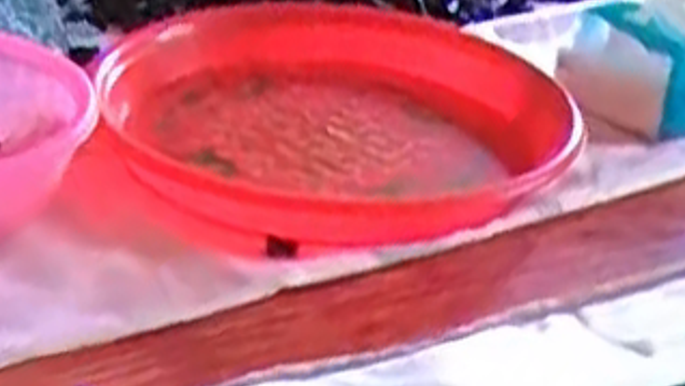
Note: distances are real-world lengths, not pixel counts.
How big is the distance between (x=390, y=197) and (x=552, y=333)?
0.176 metres

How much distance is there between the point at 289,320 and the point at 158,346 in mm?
61

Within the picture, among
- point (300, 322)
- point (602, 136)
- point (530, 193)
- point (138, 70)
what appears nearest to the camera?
point (300, 322)

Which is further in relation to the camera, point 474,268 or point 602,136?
point 602,136

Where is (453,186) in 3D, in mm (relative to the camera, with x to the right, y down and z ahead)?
(62, -4, 726)

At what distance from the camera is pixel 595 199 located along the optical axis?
0.674 metres

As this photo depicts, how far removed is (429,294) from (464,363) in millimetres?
88

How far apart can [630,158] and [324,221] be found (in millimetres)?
170

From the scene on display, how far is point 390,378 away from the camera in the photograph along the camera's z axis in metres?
0.503

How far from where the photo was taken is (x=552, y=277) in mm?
621

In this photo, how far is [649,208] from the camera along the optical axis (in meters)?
0.677

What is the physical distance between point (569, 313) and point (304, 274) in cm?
11.9

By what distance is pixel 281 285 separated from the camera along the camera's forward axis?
1.921 ft

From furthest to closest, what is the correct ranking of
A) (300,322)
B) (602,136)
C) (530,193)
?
(602,136), (530,193), (300,322)

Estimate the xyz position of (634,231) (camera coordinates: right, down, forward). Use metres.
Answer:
(0.145, 0.019, 0.651)

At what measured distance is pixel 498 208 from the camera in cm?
64.7

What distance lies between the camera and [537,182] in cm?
65.4

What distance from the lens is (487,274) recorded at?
0.620m

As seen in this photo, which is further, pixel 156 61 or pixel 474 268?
pixel 156 61

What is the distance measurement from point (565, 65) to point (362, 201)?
16.1cm

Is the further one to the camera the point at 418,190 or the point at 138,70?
the point at 138,70

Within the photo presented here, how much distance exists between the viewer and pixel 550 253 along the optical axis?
2.084 ft

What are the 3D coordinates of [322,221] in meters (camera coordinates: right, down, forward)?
(-0.011, 0.015, 0.695)
